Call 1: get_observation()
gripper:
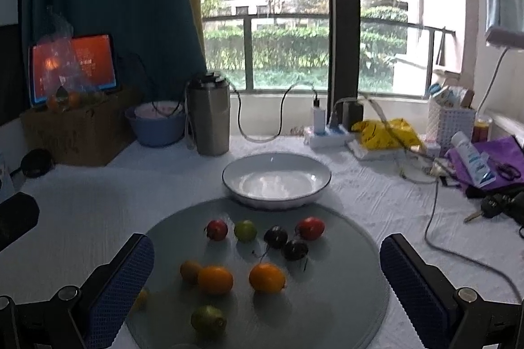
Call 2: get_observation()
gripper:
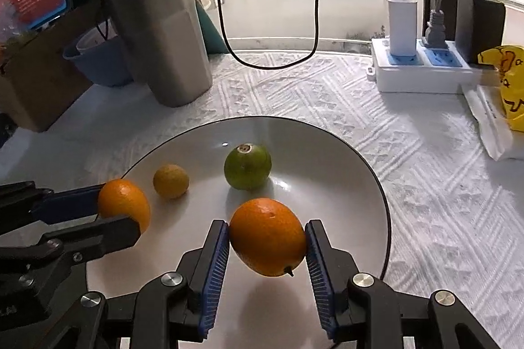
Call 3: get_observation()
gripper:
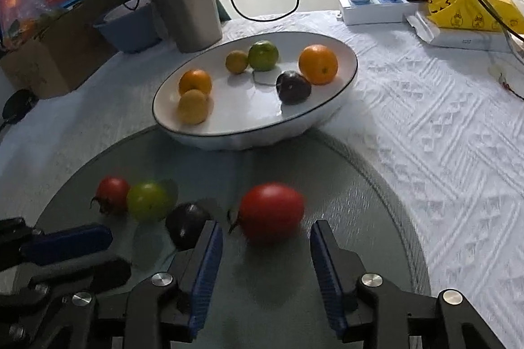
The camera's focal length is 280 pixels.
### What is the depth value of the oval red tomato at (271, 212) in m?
About 0.131 m.

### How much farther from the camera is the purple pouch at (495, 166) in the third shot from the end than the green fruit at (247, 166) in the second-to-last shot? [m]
0.231 m.

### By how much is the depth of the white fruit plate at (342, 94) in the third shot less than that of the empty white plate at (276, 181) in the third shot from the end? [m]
0.304 m.

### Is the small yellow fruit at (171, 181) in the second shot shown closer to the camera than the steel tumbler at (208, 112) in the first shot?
Yes.

